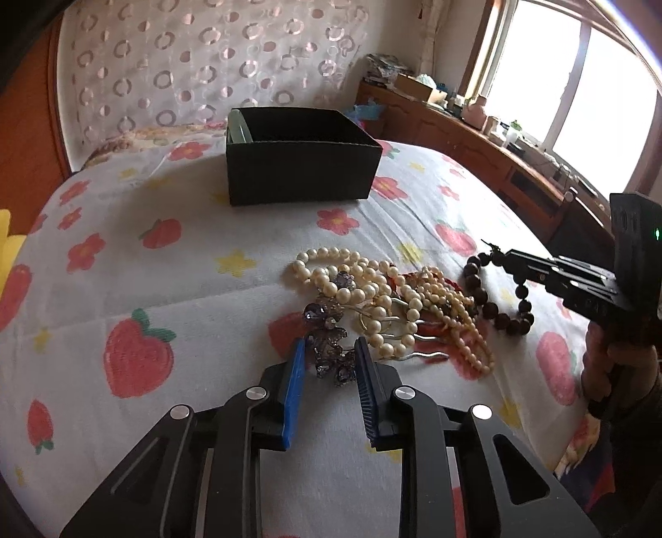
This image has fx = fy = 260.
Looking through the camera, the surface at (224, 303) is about 5.5 in away.
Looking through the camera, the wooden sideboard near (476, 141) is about 42.8 in away.
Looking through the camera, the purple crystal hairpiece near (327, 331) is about 5.2 in away.
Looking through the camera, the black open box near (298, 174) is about 7.5 in away.
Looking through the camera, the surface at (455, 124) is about 45.8 in away.
